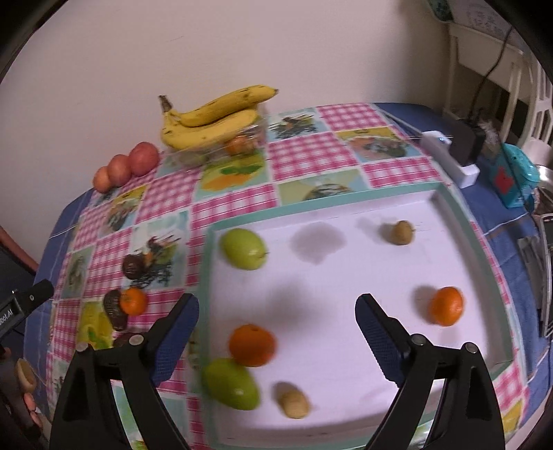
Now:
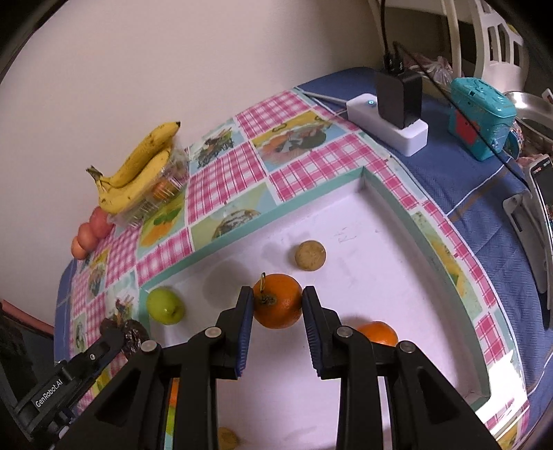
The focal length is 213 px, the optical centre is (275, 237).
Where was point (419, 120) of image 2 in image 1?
[474, 165]
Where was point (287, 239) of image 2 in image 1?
[379, 218]
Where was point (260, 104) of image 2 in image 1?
[341, 105]
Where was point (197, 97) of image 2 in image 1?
[289, 77]
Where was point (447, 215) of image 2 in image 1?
[484, 234]
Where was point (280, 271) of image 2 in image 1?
[373, 240]
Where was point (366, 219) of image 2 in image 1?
[436, 220]
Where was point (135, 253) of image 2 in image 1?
[192, 194]
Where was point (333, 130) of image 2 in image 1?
[410, 149]
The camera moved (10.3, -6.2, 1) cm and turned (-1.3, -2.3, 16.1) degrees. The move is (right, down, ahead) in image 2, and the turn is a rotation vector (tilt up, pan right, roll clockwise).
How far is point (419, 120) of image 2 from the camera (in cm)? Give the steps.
Same point in image 1: (474, 165)
Lens distortion: too large to triangulate
Depth ≈ 18.1 cm
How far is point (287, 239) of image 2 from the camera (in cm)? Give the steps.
Same point in image 1: (379, 218)
Lens distortion: too large to triangulate
Depth ≈ 20.5 cm
